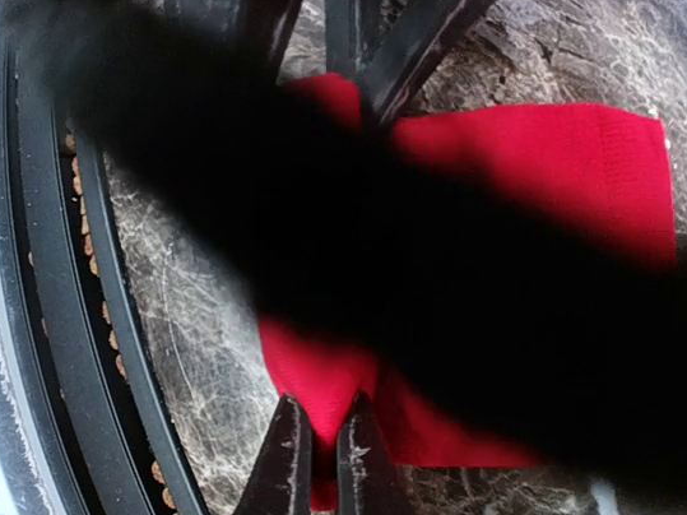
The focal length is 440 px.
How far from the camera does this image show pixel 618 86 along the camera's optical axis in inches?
3.65

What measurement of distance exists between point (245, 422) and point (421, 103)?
9.1 cm

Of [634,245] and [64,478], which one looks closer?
[634,245]

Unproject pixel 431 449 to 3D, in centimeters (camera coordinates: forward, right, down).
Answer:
(8.8, 1.9, 4.2)

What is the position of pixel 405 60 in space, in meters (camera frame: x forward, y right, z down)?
(0.080, 0.013, -0.039)

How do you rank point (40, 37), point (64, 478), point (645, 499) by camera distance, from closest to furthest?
point (645, 499) < point (64, 478) < point (40, 37)

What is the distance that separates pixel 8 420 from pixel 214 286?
9.9cm

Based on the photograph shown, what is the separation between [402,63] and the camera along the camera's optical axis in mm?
81

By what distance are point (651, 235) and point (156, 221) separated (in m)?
0.127

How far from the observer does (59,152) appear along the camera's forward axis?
12.8 centimetres

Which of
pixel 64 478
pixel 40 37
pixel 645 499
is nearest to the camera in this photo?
pixel 645 499

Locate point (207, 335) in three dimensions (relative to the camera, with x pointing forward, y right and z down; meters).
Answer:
(0.107, -0.035, 0.020)

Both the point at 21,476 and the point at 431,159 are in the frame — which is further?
the point at 21,476

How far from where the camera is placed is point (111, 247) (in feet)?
0.382

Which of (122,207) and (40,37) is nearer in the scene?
(122,207)

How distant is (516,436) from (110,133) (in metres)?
0.141

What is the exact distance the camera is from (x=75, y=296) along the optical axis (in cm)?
11.8

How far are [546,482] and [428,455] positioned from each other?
3.1 centimetres

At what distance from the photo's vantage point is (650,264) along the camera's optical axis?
0.083 m

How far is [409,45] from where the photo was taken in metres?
0.078

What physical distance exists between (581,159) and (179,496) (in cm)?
13.4

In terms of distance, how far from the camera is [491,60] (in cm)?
10.0

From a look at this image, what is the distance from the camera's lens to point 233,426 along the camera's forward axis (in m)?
0.103
